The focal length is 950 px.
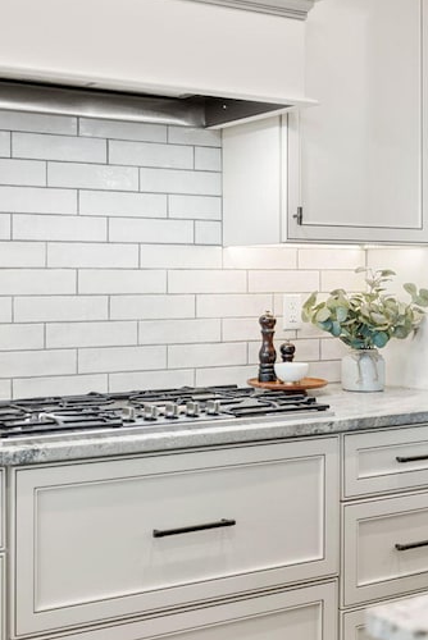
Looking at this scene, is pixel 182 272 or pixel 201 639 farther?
pixel 182 272

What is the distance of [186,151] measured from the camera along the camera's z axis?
10.4 ft

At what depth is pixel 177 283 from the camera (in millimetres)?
3149

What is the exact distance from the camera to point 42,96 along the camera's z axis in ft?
9.11

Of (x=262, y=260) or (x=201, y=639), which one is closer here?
(x=201, y=639)

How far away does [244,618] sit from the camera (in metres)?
2.53

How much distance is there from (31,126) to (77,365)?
0.75 meters

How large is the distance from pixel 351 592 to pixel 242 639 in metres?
0.39

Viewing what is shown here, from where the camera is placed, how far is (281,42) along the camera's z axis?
274 cm

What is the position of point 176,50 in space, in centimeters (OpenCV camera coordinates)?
(-10, -73, 254)

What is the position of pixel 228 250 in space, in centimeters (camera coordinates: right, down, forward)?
(5, -24, 327)

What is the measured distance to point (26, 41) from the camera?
7.50 ft

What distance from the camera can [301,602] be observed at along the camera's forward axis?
2.65 metres

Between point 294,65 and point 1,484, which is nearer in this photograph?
point 1,484

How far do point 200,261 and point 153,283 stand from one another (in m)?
0.20

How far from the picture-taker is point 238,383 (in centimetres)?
329

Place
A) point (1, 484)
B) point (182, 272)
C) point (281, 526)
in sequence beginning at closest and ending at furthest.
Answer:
point (1, 484) < point (281, 526) < point (182, 272)

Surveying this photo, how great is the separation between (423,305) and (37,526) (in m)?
1.71

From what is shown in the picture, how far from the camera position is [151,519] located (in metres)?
2.37

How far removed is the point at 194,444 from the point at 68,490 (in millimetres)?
349

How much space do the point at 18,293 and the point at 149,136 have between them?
0.68 metres

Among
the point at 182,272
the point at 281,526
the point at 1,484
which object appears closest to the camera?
the point at 1,484

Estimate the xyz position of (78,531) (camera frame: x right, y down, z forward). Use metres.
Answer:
(-0.32, 0.50, 2.25)
